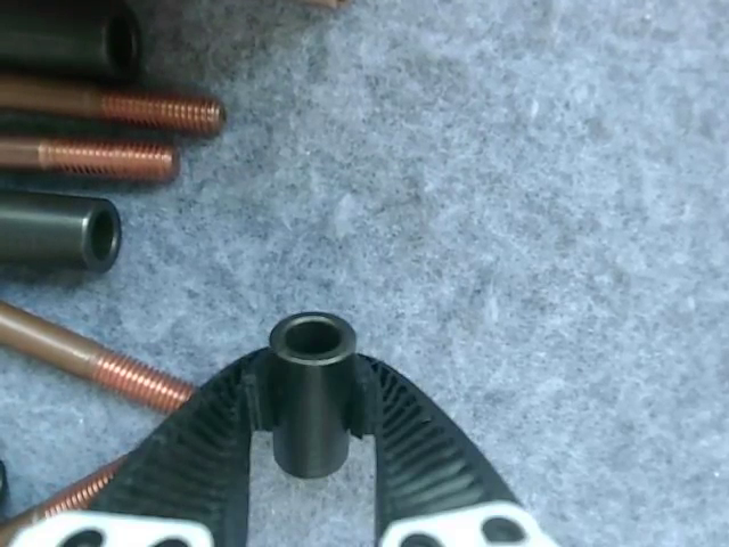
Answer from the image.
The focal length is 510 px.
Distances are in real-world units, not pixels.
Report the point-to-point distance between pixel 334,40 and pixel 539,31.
approximately 51 millimetres
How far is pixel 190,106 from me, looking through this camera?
approximately 126 millimetres
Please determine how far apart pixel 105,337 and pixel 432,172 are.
approximately 98 millimetres
